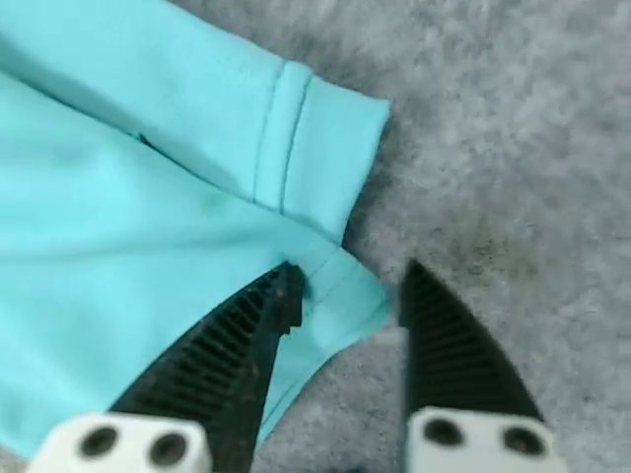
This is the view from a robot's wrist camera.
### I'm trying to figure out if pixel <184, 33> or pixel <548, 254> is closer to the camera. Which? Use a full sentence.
For pixel <184, 33> versus pixel <548, 254>, closer to the camera is pixel <184, 33>.

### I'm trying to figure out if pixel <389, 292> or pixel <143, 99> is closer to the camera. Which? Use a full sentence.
For pixel <389, 292> versus pixel <143, 99>, closer to the camera is pixel <143, 99>.

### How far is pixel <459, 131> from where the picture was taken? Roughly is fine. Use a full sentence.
The distance from the camera to pixel <459, 131> is 5 inches.

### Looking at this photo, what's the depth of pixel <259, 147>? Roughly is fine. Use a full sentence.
Seen from the camera, pixel <259, 147> lies at a depth of 5 inches.

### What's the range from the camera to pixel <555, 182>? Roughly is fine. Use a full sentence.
From the viewpoint of this photo, pixel <555, 182> is 5 inches away.

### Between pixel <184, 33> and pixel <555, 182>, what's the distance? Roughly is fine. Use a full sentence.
The distance from pixel <184, 33> to pixel <555, 182> is 4 inches.

